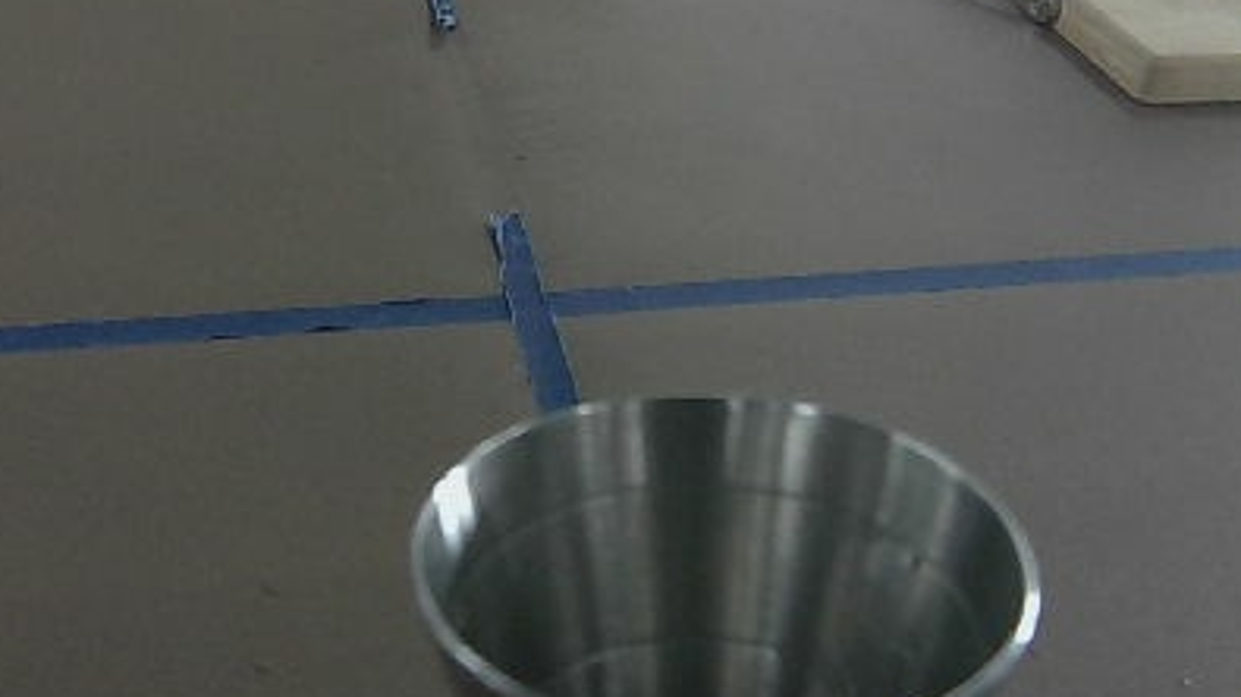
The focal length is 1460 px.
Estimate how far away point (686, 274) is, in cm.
36.3
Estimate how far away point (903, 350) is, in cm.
34.1
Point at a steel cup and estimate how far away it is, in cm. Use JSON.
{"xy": [730, 664], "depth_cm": 18.7}
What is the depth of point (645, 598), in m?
0.189
